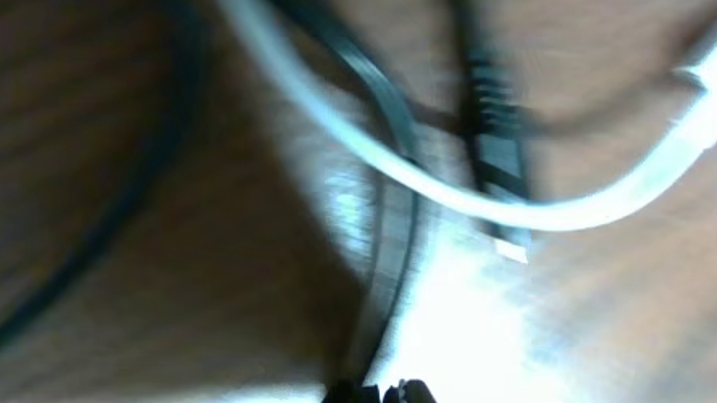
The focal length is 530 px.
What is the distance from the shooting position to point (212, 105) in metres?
0.074

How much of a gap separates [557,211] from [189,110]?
0.068 metres

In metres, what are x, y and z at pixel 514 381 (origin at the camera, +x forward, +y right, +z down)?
(0.116, 0.036, 0.041)

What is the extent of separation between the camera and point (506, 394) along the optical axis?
117 millimetres

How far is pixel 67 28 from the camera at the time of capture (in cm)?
6.5

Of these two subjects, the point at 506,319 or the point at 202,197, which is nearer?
the point at 202,197

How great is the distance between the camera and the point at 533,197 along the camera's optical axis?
9.7cm

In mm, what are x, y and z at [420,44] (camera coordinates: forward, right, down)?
(79, 9, -23)

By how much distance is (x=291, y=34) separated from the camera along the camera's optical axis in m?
0.073

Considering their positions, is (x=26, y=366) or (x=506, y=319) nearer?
(x=26, y=366)

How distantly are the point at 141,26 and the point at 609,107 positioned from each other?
3.03 inches

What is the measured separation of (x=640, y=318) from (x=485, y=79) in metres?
0.076

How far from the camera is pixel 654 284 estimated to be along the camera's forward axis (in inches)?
4.62

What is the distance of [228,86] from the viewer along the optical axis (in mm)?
73

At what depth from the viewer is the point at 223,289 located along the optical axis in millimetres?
85

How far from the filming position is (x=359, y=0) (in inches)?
2.90

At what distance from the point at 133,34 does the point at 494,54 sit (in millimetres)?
52

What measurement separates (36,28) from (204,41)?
0.75 inches

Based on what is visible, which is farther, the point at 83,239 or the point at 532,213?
the point at 532,213

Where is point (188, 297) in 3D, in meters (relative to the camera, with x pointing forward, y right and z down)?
(0.084, -0.027, 0.015)

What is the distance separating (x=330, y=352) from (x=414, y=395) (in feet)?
0.066
